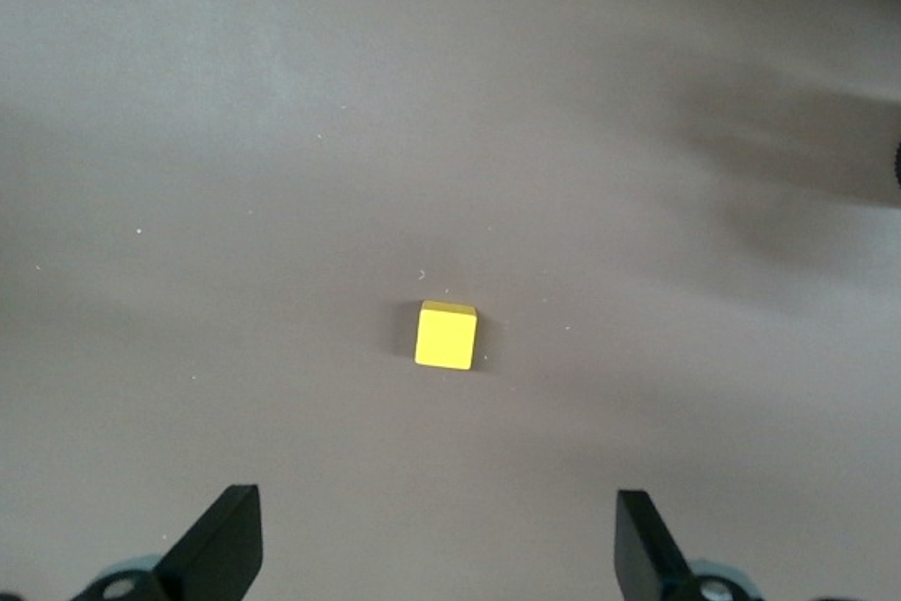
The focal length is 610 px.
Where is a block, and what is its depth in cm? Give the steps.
Position in the image: (445, 335)
Endpoints: (442, 367), (449, 303)
Span in pixels = √((449 - 442)² + (367 - 303)²) = 64 px
True span ≈ 5.8 cm
Distance from the camera = focal length · true span / span in pixels = 610 · 5.8 / 64 = 55.3 cm
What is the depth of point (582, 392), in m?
0.59
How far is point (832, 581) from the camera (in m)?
0.62
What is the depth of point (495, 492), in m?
0.60
